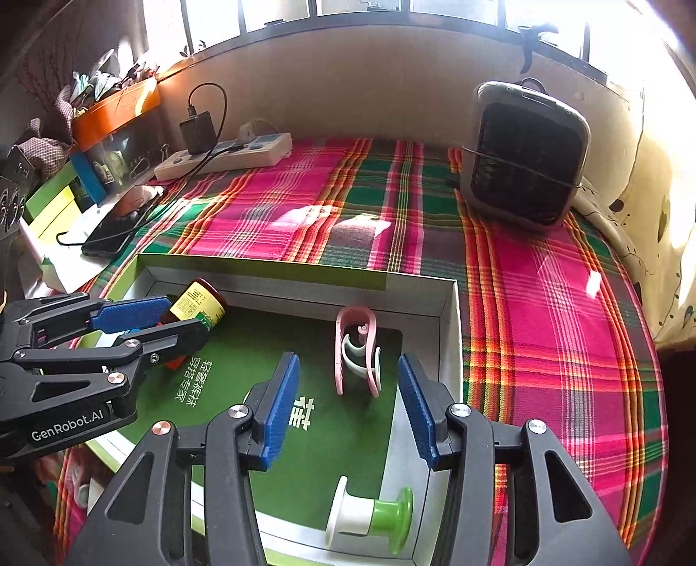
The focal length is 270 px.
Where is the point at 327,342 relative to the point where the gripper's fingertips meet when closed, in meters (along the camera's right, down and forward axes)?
(-0.012, -0.007, 0.024)

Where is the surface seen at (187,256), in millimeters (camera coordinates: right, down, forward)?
(-111, -25, 162)

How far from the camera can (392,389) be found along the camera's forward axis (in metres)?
0.134

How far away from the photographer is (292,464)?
0.111 m

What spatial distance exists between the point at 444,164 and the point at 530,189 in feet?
0.492

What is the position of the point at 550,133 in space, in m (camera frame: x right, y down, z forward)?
(0.164, -0.127, 0.139)

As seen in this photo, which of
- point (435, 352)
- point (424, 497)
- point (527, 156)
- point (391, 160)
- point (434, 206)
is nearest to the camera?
point (424, 497)

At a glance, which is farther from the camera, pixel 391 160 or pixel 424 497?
pixel 391 160

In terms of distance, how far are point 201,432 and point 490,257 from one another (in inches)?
8.54

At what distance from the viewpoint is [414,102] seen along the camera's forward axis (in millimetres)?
313

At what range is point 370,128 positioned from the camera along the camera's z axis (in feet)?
1.192

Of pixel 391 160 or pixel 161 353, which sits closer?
pixel 161 353

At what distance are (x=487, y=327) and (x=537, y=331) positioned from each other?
1.62 inches

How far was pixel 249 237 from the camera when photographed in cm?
22.6

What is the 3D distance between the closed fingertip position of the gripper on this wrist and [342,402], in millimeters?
21

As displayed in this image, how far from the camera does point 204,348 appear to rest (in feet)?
0.504

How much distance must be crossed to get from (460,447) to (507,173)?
0.717ft

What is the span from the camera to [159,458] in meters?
0.049

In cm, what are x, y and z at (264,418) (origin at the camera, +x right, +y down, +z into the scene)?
(-2.5, 3.9, 7.3)

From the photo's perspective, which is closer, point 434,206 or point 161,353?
point 161,353

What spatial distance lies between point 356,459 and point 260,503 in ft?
0.179

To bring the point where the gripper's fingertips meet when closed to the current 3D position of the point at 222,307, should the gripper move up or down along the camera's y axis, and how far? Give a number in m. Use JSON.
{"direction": "up", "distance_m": 0.027}

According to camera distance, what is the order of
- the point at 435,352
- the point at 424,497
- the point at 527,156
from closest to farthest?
1. the point at 424,497
2. the point at 435,352
3. the point at 527,156

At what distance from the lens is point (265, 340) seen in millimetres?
156

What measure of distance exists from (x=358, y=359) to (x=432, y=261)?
0.100 m

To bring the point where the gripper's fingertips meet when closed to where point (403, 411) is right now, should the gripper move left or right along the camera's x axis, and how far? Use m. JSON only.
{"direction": "right", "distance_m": 0.029}

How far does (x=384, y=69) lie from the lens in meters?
0.285
